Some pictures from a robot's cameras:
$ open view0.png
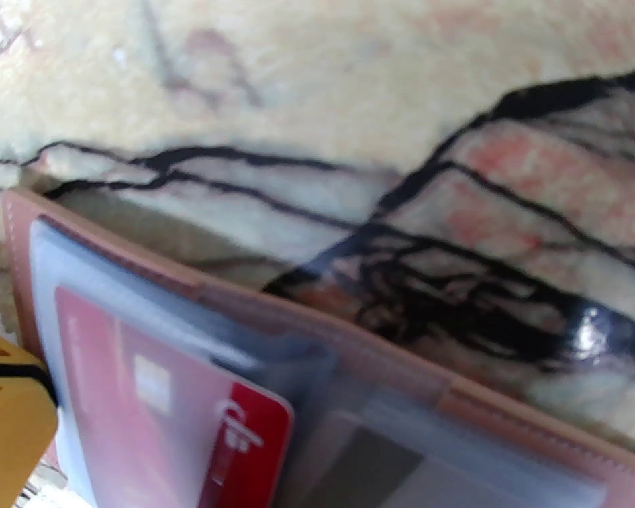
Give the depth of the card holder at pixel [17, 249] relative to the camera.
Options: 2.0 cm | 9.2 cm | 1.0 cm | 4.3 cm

9.2 cm

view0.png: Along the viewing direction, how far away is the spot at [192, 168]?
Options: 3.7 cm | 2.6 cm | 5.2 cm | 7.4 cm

7.4 cm

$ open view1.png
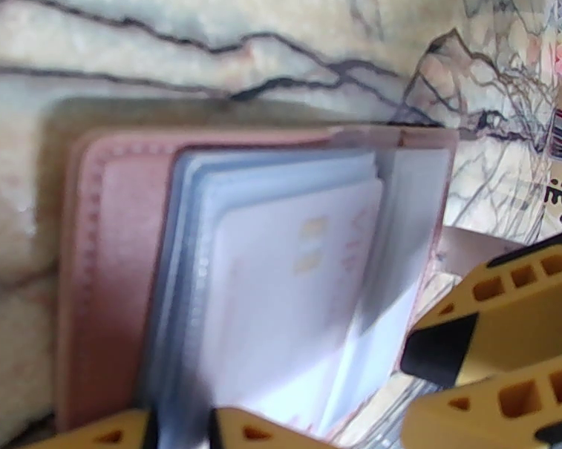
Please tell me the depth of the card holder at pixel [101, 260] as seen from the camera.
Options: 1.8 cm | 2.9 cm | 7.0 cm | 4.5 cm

7.0 cm

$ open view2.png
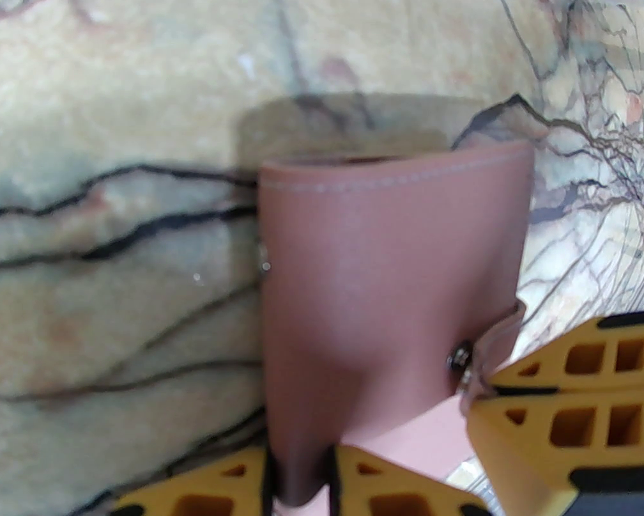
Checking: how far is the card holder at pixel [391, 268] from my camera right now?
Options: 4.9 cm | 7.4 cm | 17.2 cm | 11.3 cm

7.4 cm

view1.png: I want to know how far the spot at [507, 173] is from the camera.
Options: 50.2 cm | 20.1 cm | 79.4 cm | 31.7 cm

31.7 cm

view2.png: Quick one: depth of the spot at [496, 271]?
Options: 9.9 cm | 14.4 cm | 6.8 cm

9.9 cm

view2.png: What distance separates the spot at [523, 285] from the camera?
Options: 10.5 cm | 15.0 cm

15.0 cm

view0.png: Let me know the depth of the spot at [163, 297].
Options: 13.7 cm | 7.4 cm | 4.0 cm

7.4 cm

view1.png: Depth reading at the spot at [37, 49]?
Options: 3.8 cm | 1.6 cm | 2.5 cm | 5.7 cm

5.7 cm

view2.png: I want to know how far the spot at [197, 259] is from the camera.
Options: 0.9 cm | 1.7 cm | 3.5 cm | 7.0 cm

7.0 cm

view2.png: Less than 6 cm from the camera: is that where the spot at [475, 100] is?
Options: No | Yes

No

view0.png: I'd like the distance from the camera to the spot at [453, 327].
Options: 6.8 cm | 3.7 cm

6.8 cm

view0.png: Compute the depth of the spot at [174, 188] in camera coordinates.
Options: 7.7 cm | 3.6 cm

7.7 cm

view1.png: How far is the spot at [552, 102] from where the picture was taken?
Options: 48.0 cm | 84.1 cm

48.0 cm

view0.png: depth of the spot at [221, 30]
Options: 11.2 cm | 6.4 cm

6.4 cm

